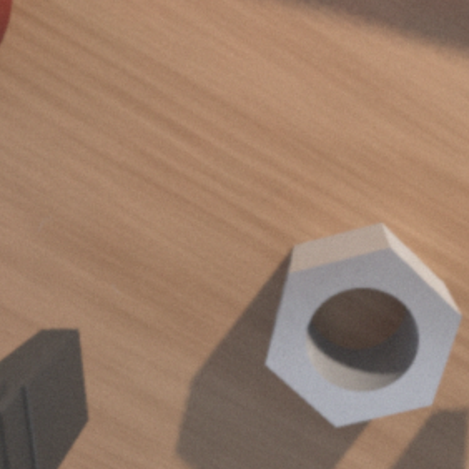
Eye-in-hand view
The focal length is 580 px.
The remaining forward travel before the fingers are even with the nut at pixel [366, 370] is 9 millimetres.
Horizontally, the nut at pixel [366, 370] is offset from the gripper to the right.
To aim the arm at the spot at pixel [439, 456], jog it 33 millimetres to the right and 36 millimetres down.
